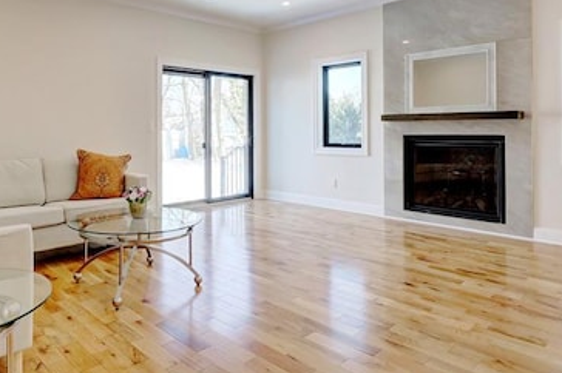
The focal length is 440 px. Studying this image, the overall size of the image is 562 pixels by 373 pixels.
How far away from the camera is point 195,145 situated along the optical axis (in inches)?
246

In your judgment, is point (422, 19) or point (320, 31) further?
point (320, 31)

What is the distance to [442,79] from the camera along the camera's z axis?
536cm

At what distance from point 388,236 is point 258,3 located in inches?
126

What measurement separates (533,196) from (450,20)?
2.04m

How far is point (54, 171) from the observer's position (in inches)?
165

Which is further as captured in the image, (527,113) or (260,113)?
(260,113)

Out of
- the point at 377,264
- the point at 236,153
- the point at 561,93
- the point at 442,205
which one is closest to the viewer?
the point at 377,264

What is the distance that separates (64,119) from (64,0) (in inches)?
52.4

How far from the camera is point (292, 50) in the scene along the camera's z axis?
6.63m

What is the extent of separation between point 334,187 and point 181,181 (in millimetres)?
2138

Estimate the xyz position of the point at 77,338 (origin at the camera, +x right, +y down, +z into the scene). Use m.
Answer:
(-1.11, 0.82, 2.39)

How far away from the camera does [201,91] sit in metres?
6.23

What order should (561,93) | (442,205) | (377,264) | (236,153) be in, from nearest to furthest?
(377,264)
(561,93)
(442,205)
(236,153)

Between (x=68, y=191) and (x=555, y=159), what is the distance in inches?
189

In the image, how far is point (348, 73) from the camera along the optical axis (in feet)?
20.1

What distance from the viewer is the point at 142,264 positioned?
3660 mm

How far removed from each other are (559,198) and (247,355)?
380cm

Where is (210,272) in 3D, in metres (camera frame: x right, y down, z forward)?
(-0.57, 0.65, 3.54)

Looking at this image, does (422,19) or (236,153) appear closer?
(422,19)

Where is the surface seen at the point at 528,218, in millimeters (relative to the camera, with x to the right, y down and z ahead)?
(2425, 272, 4926)

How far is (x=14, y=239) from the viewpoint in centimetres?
190

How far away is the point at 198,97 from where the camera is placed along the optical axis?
620cm
